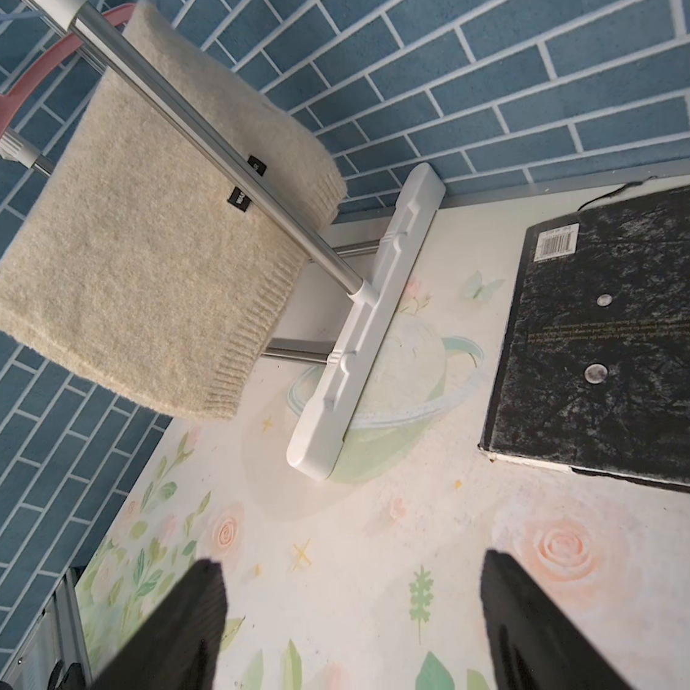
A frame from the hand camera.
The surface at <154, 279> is 9 inches above the table.
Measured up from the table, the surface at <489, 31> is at 6 inches.
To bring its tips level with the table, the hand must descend 9 inches.
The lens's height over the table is 13 inches.
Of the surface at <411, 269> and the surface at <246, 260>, the surface at <411, 269> is lower.
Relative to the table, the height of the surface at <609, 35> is 4 inches.
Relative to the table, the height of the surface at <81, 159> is 13 inches.
